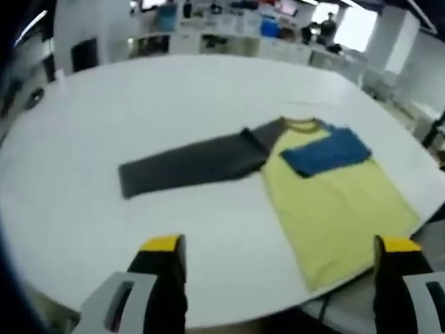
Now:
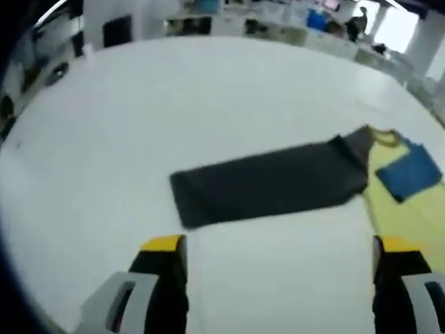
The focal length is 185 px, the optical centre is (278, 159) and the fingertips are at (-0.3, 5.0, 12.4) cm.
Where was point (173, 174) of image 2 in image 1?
[120, 166]
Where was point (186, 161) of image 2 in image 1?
[132, 154]
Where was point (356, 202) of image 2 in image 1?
[254, 177]
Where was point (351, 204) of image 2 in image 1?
[248, 179]
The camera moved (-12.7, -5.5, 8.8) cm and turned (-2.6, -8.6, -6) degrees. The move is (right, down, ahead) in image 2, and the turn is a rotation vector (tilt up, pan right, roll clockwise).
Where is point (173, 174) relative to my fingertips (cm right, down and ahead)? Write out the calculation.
Match in image 1: (120, 166)
Lens distortion: too large to triangulate
Depth ~ 23.7 cm
Right of the camera ~ -15.2 cm
Down from the camera ~ 2.2 cm
From the fingertips = (right, down, depth) - fingertips = (-15.2, 2.2, 23.7) - (-0.3, 5.0, 12.4) = (-14.9, -2.8, 11.3) cm
Between the fingers? no
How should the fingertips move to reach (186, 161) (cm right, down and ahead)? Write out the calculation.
Match in image 1: (132, 154)
Lens distortion: too large to triangulate
Depth ~ 25.9 cm
Right of the camera ~ -14.2 cm
Down from the camera ~ 0.3 cm
From the fingertips = (right, down, depth) - fingertips = (-14.2, 0.3, 25.9) - (-0.3, 5.0, 12.4) = (-13.9, -4.7, 13.5) cm
Between the fingers? no
